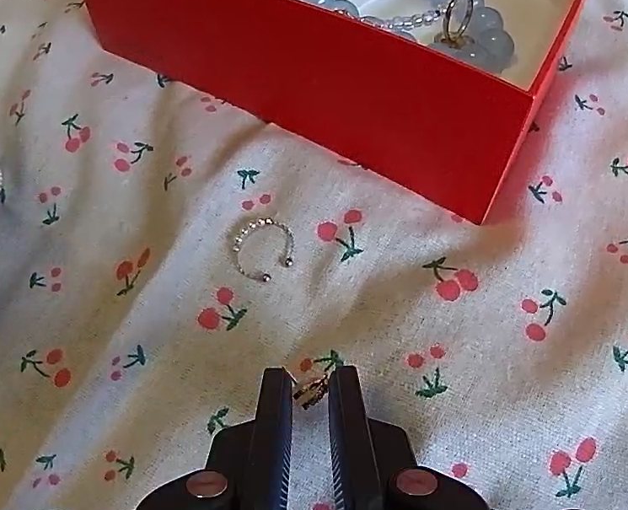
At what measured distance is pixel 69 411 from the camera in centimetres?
13.2

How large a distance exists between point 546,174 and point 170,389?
0.134 meters

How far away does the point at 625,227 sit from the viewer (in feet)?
0.480

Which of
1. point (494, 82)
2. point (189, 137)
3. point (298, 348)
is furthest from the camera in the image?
point (189, 137)

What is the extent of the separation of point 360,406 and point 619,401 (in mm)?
76

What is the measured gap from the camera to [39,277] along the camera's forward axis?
0.517 ft

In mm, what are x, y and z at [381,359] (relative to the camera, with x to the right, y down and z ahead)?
(18, 28, 135)

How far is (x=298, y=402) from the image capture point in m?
0.134

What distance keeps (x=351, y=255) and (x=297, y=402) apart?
0.045 meters

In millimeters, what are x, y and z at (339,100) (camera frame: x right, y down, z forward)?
(7, -45, 147)

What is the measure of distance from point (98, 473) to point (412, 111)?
0.131 m

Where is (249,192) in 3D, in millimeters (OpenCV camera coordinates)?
(-20, -19, 159)

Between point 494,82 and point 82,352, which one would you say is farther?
point 82,352

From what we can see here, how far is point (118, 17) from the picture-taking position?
0.580 ft

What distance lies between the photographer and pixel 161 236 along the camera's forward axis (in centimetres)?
15.9

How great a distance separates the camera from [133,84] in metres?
0.190

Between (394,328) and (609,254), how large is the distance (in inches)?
2.84

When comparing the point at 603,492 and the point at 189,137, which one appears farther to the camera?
the point at 189,137

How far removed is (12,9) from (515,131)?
0.866ft

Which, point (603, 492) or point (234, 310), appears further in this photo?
point (234, 310)

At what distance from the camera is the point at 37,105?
0.614 ft

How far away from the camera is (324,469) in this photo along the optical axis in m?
0.125

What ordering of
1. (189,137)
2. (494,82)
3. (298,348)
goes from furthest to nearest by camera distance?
(189,137) → (298,348) → (494,82)
